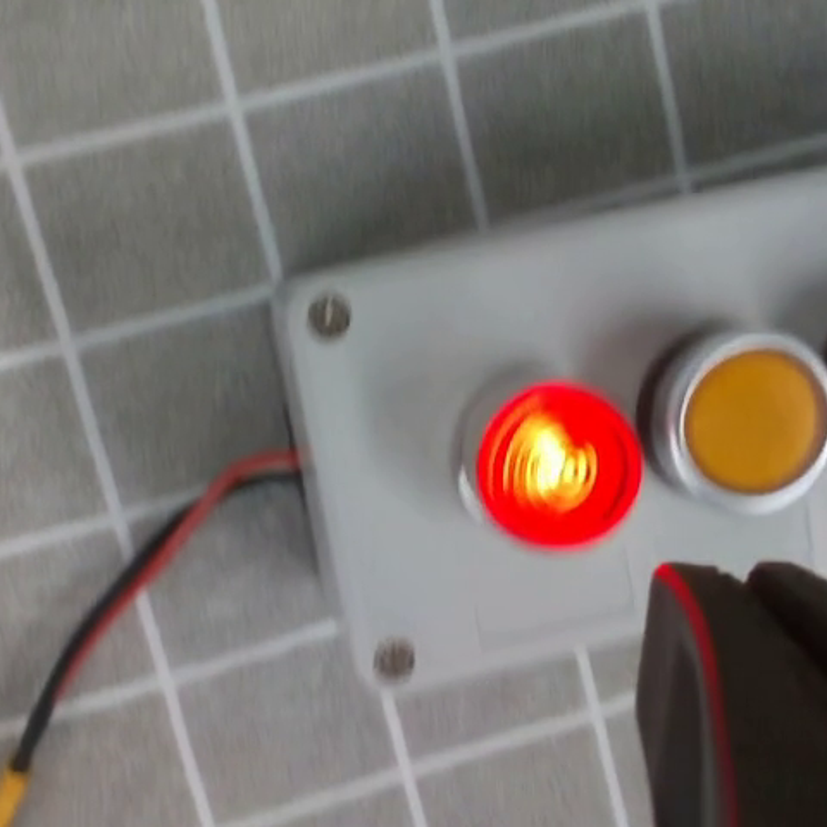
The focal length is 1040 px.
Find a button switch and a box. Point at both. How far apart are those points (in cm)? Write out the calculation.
Button switch: pixel (557, 464), depth ≈ 15.7 cm
Box: pixel (485, 569), depth ≈ 17.5 cm
Difference across the image ≈ 2.0 cm
Depth difference = 17.5 − 15.7 = 1.8 cm
Distance = √(difference across the image² + depth difference²) = √(2.0² + 1.8²) = 2.7 cm
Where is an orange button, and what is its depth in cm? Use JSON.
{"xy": [753, 421], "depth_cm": 16.5}
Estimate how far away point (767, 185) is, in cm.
17.6
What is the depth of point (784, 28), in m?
0.239
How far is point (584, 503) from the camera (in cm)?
15.8
